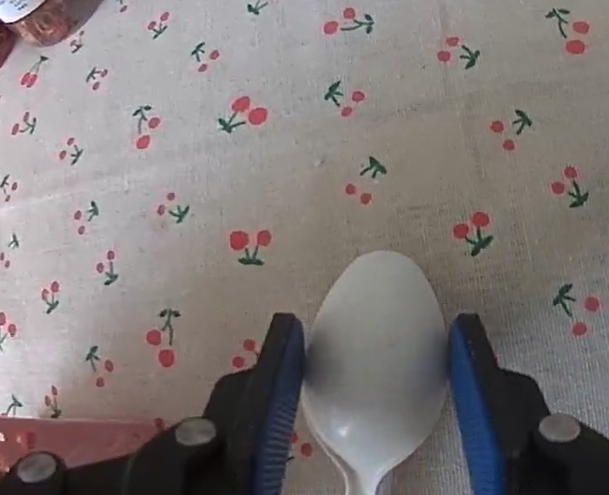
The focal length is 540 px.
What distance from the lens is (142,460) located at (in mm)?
77

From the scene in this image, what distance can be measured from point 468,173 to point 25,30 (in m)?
0.206

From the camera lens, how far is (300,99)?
167 millimetres

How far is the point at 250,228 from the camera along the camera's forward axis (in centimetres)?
16.2

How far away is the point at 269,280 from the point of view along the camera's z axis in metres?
0.156

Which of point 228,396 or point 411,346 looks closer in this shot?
point 228,396

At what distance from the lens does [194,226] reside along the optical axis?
169 mm

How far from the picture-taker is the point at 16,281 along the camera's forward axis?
19.3 cm

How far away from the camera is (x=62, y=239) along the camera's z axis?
0.619 ft

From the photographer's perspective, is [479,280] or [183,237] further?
[183,237]

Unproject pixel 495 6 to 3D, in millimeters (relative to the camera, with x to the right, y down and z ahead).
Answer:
(60, -77, 151)

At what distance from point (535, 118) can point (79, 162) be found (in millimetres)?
164

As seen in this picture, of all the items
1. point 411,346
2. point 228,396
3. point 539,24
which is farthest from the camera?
point 539,24

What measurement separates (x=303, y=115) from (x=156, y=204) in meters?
0.058

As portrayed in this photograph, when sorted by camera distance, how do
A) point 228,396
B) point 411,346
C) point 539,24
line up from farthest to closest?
point 539,24 > point 411,346 > point 228,396

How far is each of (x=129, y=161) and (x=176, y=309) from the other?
5.9 centimetres

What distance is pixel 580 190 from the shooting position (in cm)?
13.1

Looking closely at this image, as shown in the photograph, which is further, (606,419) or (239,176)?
(239,176)

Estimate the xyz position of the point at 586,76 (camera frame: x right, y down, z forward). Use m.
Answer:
(0.083, -0.050, 0.136)

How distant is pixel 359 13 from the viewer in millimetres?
167

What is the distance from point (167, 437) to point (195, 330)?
79 millimetres

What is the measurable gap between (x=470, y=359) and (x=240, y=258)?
8.2 cm

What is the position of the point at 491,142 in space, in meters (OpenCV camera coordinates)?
(0.053, -0.029, 0.143)
